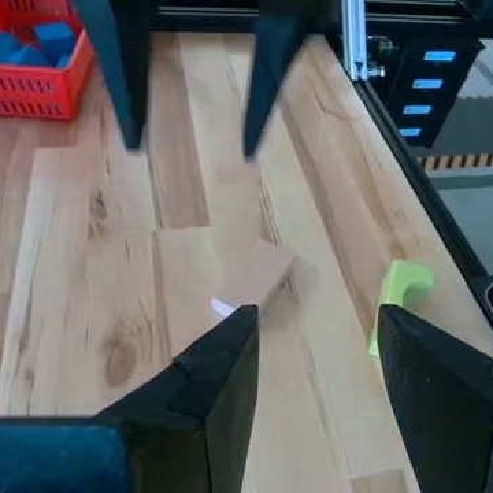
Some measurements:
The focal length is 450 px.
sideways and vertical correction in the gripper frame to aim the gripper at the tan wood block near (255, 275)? You'd move 3.0cm to the left and 6.4cm down.
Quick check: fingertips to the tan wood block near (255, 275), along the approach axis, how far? 18.1cm or so.
